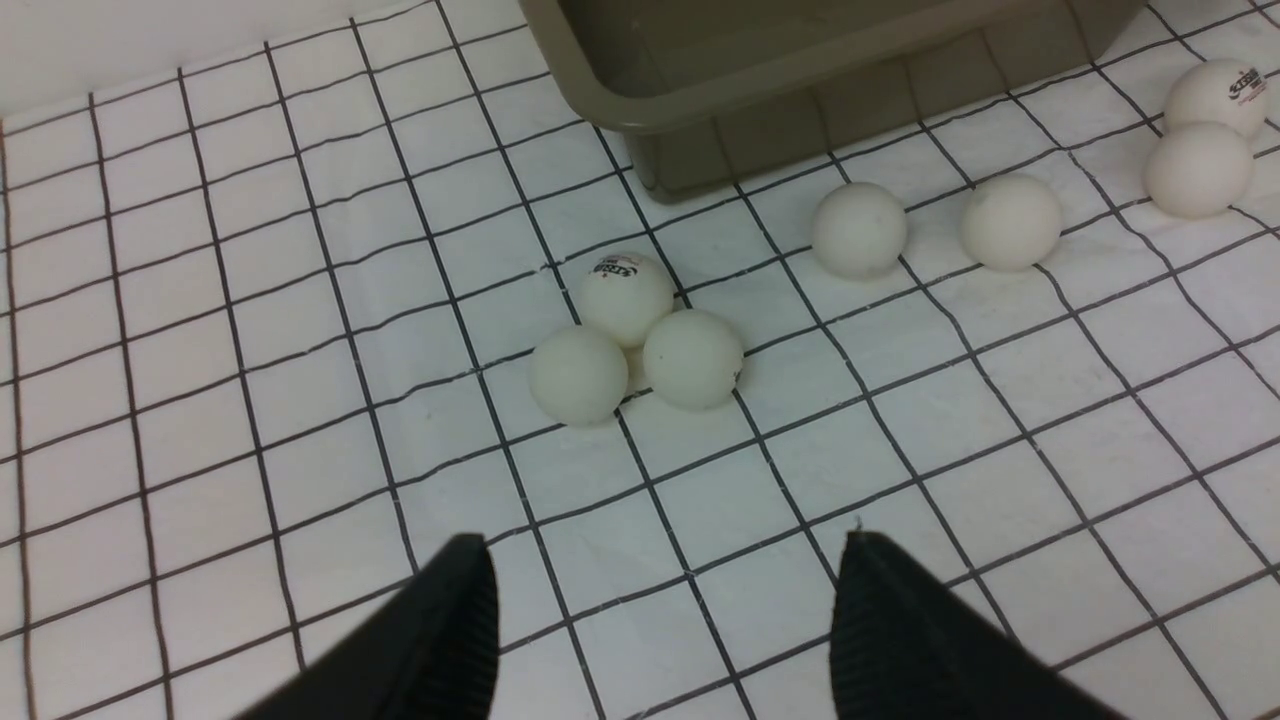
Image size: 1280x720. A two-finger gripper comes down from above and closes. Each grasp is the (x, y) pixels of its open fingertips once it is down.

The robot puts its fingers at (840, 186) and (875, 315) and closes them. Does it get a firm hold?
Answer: No

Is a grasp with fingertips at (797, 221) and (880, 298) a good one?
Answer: No

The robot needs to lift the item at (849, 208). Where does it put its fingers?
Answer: [[768, 275], [939, 219]]

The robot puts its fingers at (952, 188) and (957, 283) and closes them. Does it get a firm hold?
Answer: No

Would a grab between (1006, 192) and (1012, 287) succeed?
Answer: Yes

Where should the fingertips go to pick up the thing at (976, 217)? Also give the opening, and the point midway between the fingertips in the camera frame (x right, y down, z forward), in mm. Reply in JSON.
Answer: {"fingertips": [[935, 214], [1072, 262]], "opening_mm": 60, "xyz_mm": [155, -58, 392]}

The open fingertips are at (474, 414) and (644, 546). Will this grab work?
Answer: No

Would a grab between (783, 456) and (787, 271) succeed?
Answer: No

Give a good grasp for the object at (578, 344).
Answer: [[558, 438], [677, 288]]

